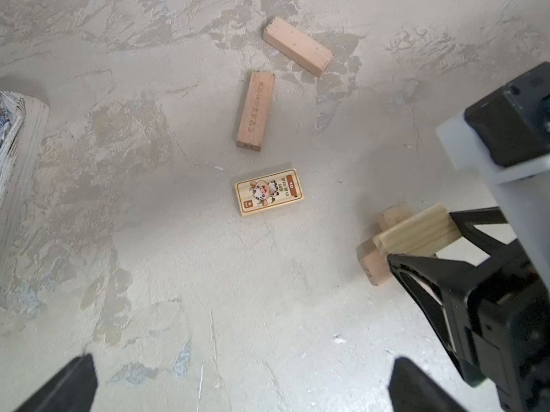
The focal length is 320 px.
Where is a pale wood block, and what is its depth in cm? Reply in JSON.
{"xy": [296, 46], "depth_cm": 33.2}
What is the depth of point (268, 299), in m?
0.280
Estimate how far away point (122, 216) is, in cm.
30.0
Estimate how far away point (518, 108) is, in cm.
12.8
